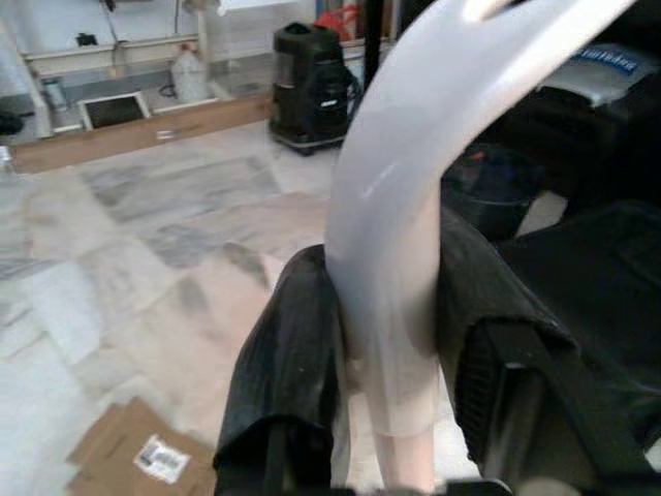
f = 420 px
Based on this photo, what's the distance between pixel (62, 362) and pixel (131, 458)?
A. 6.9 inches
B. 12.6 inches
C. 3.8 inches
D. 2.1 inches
B.
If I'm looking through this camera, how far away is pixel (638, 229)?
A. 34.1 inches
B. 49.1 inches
A.
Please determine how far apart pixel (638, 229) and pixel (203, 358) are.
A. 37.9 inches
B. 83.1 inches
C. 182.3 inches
A.
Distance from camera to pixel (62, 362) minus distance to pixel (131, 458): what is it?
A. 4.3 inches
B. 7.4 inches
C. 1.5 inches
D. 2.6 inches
B.
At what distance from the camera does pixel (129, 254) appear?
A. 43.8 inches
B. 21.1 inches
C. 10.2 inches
A.
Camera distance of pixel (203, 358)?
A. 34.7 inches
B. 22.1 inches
A.
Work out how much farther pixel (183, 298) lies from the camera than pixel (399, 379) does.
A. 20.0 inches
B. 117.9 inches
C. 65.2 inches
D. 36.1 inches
D.
